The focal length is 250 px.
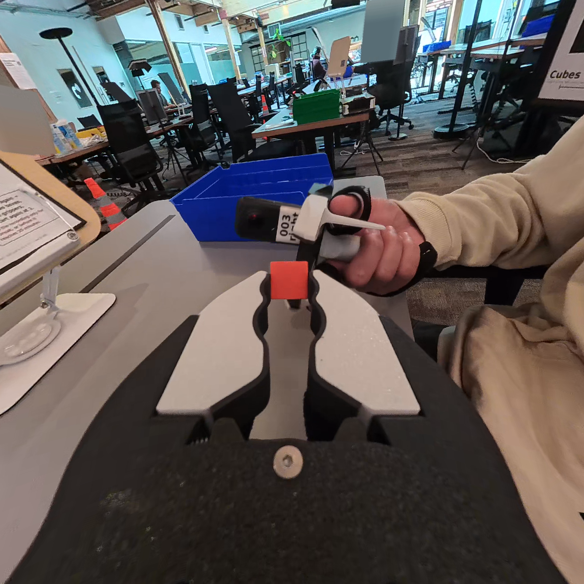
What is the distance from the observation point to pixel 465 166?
236.1cm

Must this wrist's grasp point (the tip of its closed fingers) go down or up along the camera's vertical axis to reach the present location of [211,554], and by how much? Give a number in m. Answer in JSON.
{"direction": "down", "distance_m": 0.051}

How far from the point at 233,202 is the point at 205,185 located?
19.1 cm

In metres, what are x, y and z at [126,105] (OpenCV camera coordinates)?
(-1.567, -1.772, 2.327)

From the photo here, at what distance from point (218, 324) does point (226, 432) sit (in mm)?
41

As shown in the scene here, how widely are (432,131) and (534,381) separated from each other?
4.184 m

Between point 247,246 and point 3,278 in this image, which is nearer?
point 3,278

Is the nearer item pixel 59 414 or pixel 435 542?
pixel 435 542

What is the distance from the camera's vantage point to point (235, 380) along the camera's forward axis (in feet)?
0.228

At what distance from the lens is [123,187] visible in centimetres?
364.4

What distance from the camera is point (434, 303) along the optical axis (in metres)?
1.226

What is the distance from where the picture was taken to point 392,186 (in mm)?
2329

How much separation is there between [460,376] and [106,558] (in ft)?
1.372

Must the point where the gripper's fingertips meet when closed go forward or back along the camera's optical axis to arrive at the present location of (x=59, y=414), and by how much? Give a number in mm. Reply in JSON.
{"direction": "forward", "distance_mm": 148}

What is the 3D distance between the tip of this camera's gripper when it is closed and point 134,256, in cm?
56.1

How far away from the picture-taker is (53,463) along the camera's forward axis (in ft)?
0.820

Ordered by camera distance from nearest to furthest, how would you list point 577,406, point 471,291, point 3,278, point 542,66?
point 577,406 < point 3,278 < point 542,66 < point 471,291

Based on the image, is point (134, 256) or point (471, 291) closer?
point (134, 256)

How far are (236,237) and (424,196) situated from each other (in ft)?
1.163

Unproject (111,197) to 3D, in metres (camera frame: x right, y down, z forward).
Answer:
(-2.637, -1.382, 3.585)

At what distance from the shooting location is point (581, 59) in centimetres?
43.4

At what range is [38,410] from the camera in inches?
11.83

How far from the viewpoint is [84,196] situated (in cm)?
398.0

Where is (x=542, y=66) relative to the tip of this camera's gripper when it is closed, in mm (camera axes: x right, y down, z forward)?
(495, -434, 339)

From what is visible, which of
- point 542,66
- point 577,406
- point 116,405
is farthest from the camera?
point 542,66

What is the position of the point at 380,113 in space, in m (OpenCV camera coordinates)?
(1.312, -2.631, 3.614)
